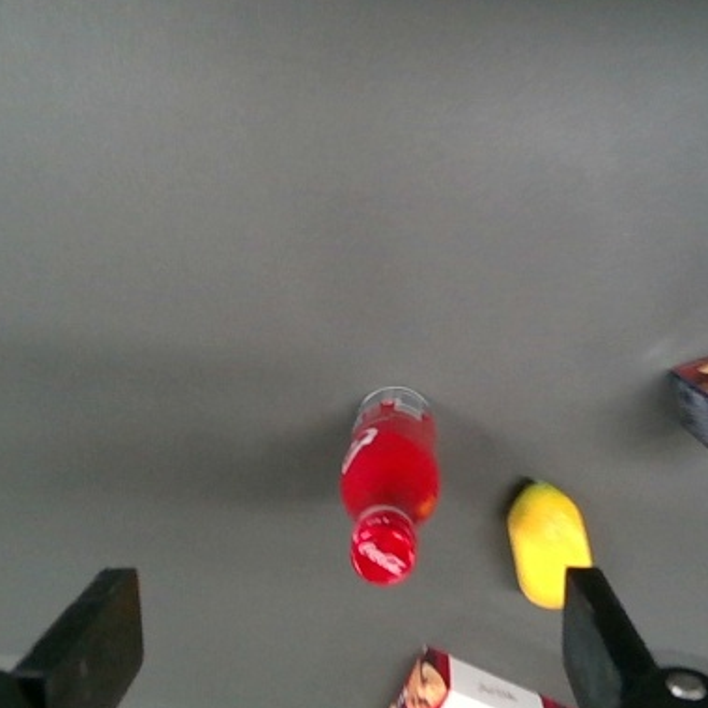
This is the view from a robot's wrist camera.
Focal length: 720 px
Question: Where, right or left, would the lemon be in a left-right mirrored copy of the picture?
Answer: Left

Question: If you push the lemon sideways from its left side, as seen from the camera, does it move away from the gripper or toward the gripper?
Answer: Away from the gripper

